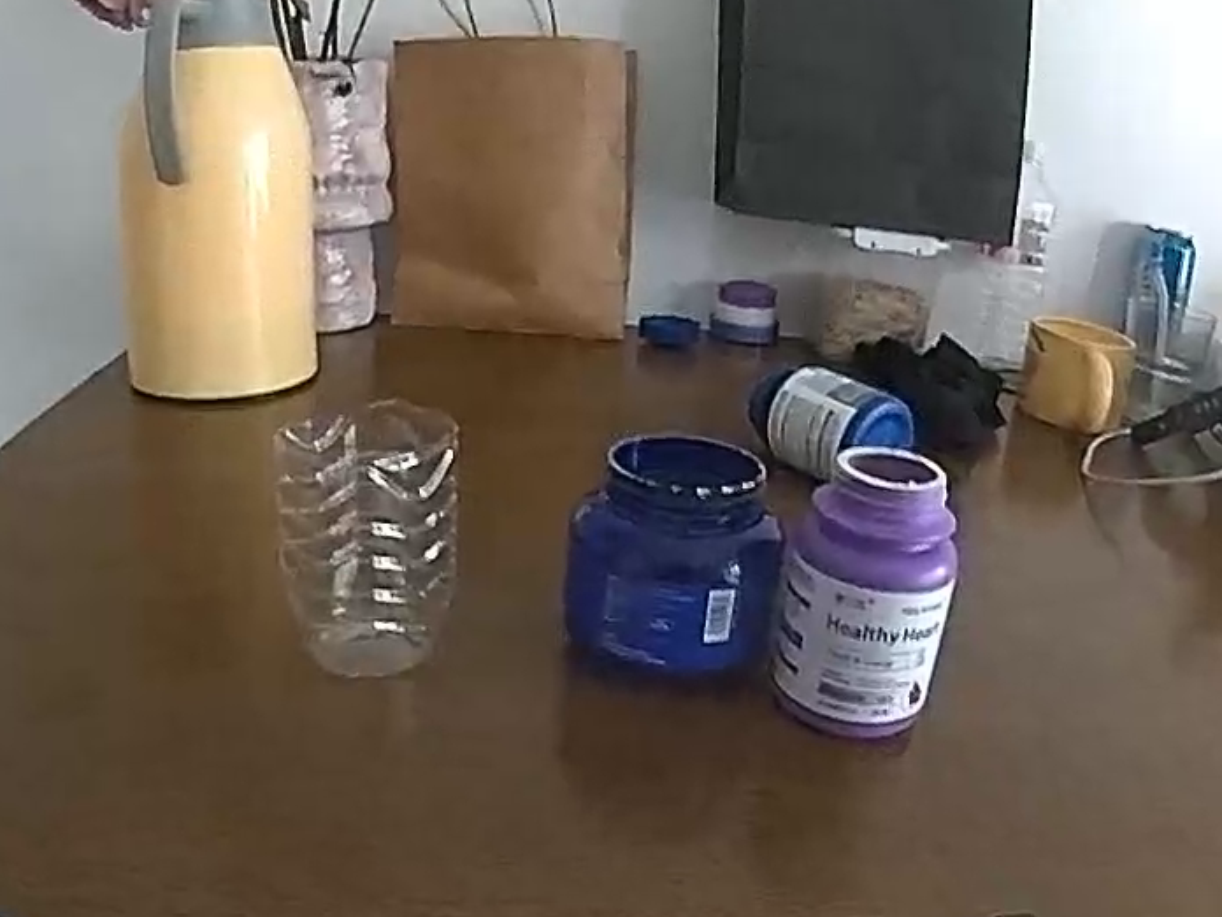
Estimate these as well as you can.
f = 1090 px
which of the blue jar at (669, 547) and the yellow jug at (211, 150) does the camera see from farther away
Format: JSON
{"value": "yellow jug"}

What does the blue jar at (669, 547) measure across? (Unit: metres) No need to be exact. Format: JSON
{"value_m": 0.08}

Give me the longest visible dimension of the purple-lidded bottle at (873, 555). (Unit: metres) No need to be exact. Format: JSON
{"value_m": 0.11}

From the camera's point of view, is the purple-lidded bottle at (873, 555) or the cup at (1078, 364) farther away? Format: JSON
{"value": "cup"}

